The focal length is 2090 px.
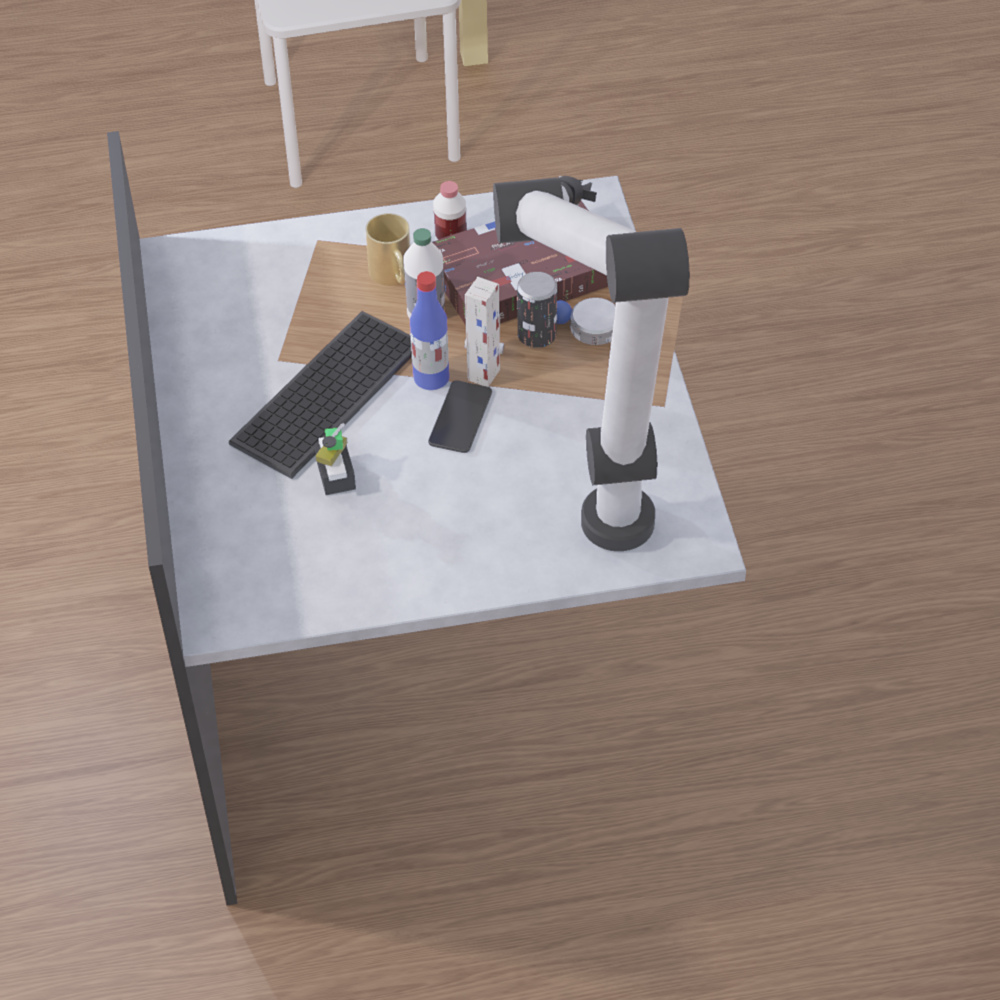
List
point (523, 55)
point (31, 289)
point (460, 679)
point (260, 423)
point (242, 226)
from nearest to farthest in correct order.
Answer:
point (260, 423)
point (242, 226)
point (460, 679)
point (31, 289)
point (523, 55)

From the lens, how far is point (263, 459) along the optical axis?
336.0cm

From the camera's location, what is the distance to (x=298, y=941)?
143.78 inches

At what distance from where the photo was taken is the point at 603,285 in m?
3.610

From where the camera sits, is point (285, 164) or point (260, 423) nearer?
point (260, 423)

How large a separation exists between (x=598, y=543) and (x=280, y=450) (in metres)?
0.541

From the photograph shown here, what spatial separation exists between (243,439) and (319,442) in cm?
12.3

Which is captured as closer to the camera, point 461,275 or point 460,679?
point 461,275

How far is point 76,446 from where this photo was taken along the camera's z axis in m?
4.388

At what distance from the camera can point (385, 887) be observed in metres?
3.718

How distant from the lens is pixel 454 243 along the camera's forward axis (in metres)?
3.613

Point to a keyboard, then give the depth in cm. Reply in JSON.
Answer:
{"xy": [324, 394], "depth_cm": 344.3}

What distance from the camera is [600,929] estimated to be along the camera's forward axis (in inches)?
144.11

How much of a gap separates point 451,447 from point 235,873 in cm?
92.3

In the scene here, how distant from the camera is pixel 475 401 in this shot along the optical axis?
3.442 meters

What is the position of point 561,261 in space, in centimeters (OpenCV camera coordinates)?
(10.5, -40.9, 358.2)

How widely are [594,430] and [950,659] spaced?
1.216 m

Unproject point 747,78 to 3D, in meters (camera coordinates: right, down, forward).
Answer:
(0.607, -1.034, 5.127)
